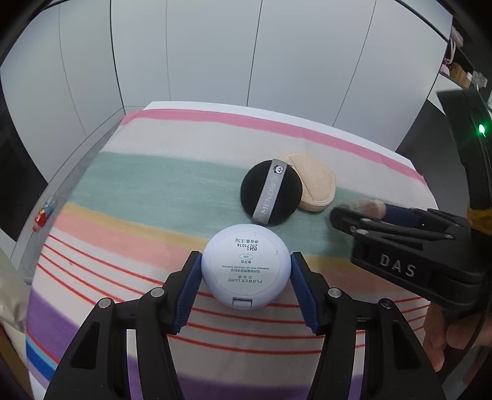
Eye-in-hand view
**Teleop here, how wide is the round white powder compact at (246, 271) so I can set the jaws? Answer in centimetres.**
I'd estimate 5.5 cm.

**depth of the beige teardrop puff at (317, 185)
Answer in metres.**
Close to 0.168 m.

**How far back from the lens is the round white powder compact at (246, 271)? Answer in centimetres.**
That's 10.6 cm.

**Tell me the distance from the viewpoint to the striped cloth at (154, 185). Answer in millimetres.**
169 mm, roughly.

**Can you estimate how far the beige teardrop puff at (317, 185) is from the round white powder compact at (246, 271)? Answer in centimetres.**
10.8 cm

